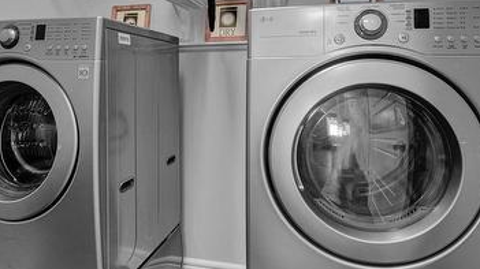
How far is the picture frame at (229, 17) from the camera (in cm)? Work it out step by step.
Edges: (206, 31), (247, 31)
True size ≈ 22.3 cm
Size in pixels = 247 − 206 = 41 px
Focal length ≈ 330 px
Distance = focal length × true size / size in pixels = 330 × 22.3 / 41 = 179.5 cm
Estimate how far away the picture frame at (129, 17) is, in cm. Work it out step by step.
Edges: (111, 15), (151, 15)
True size ≈ 23.9 cm
Size in pixels = 151 − 111 = 40 px
Distance = focal length × true size / size in pixels = 330 × 23.9 / 40 = 197.2 cm
